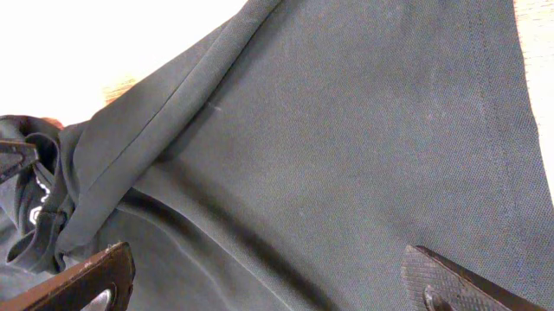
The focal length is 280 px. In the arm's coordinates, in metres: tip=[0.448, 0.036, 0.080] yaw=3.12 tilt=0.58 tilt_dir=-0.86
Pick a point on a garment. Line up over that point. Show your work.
Garment: pixel (324, 143)
Going straight down, the gripper lands at: (331, 209)
Gap right in the picture: about -0.005 m
Gap up in the picture: about 0.041 m
Picture right, in the arm's axes = (cos(yaw), sin(yaw)) = (cos(3.12), sin(3.12)) = (-1.000, 0.022)
Picture up, in the arm's axes = (-sin(yaw), cos(yaw)) = (-0.022, -1.000)
Move = gap right * picture right + gap up * picture up = -0.005 * (-1.000, 0.022) + 0.041 * (-0.022, -1.000) = (0.004, -0.041) m
Target = tip + move = (0.448, 0.036) + (0.004, -0.041) = (0.452, -0.005) m
Distance to move = sqrt(0.004^2 + (-0.041)^2) = 0.041 m
Lined up before the move (within 0.02 m)? 0.041 >= 0.02, so no
